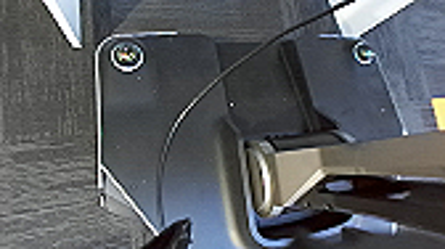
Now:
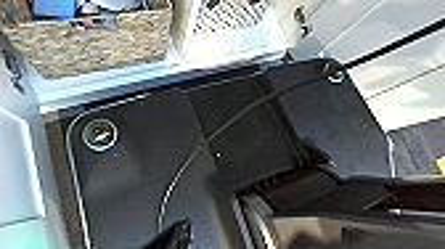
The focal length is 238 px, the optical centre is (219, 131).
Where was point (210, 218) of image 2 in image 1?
[214, 155]
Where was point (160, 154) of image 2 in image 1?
[178, 88]
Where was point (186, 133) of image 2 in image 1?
[207, 75]
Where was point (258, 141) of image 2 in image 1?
[273, 101]
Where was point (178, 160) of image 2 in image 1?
[194, 97]
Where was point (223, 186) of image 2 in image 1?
[232, 129]
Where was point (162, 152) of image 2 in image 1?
[181, 86]
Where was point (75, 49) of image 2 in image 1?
out of view
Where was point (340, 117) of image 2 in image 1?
[359, 97]
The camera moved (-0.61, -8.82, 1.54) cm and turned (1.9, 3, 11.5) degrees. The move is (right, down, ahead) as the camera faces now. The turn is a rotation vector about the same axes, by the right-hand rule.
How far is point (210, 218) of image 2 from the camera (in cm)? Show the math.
Match in image 1: (214, 155)
Lens distortion: small
Without the rotation = (214, 155) rotated by (-1.9, -3, -11.5) degrees = (207, 165)
Parallax in y = 165 - 218 = -53 px
Pixels from centre = 165 - 131 = 34 px
Depth = (focal length · move down - pixels from centre · move ahead) / parallax = (238 · (-8.82) - 34 · 1.54) / (-53) = (-2099.16 - 52.36) / (-53) = -2151.52 / (-53) = 40.6 cm
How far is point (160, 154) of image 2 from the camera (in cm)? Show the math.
Match in image 1: (178, 88)
Lens distortion: small
Without the rotation = (178, 88) rotated by (-1.9, -3, -11.5) degrees = (158, 106)
Parallax in y = 106 - 154 = -48 px
Pixels from centre = 106 - 131 = -25 px
Depth = (focal length · move down - pixels from centre · move ahead) / parallax = (238 · (-8.82) - (-25) · 1.54) / (-48) = (-2099.16 - (-38.5)) / (-48) = -2060.66 / (-48) = 42.9 cm
